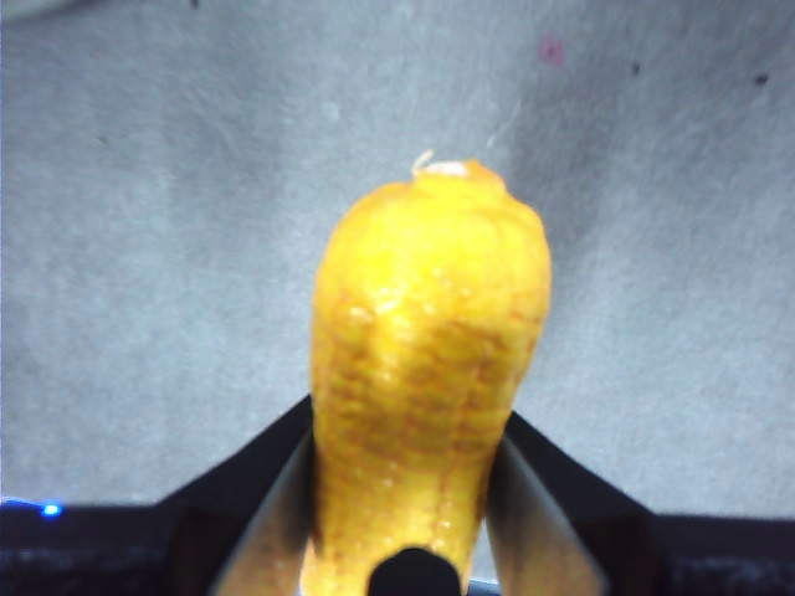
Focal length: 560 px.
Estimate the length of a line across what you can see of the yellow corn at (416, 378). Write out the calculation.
Actual span ≈ 3.6 cm
Edges: (311, 374), (519, 383)
Span in pixels = √((519 - 311)² + (383 - 374)²) = 208 px
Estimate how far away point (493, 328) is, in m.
0.09
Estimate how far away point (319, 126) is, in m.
0.26
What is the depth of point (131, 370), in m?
0.28
